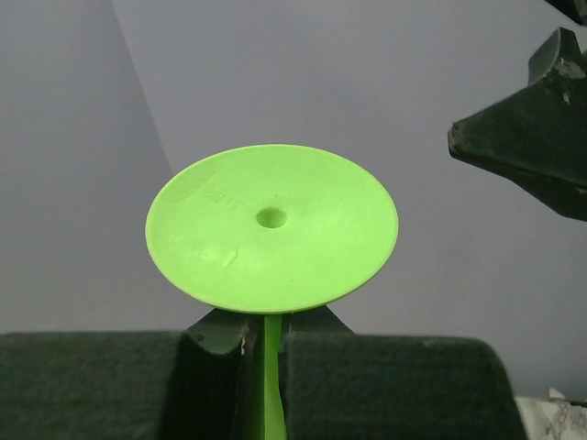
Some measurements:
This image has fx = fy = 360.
The surface at 120,53 lies at roughly 648 millimetres from the camera.
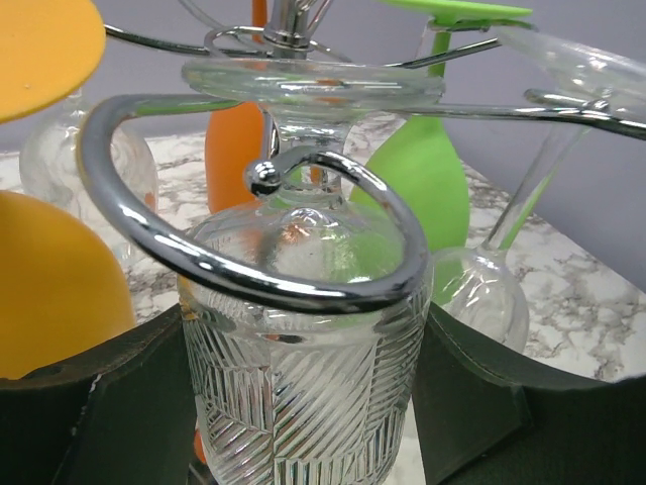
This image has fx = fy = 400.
The surface at 606,35 lies at roughly 626 millimetres from the camera.
